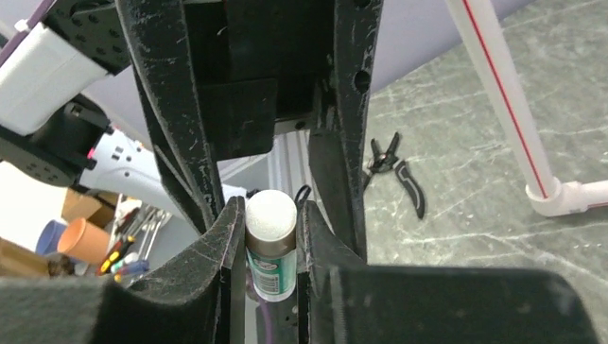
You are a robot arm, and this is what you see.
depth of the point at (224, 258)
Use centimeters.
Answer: It's roughly 9.0 cm from the lens.
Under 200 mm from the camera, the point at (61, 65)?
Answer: no
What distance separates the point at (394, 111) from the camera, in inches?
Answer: Close to 27.6 in.
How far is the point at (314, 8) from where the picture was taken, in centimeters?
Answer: 16.6 cm.
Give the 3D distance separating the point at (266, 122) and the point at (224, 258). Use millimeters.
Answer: 120 mm or so.
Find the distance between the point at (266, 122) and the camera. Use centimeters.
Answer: The depth is 20.2 cm.
